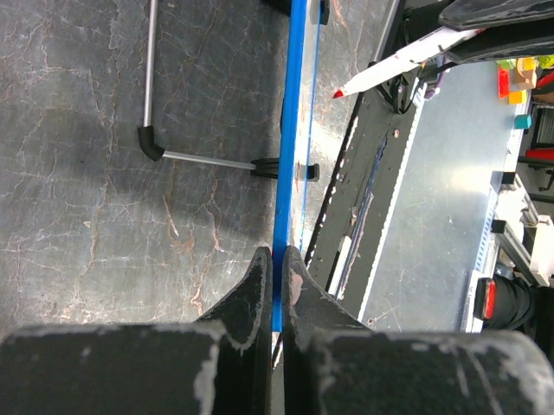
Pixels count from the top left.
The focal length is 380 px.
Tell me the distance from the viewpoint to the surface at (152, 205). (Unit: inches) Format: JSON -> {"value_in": 10.9}
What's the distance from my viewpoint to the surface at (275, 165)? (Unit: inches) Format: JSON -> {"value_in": 13.3}
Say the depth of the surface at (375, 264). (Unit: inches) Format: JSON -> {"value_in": 18.8}
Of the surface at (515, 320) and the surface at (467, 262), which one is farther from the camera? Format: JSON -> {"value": "surface at (515, 320)"}
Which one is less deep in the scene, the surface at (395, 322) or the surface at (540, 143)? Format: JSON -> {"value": "surface at (395, 322)"}
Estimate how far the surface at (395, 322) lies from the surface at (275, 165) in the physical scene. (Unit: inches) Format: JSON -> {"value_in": 12.6}
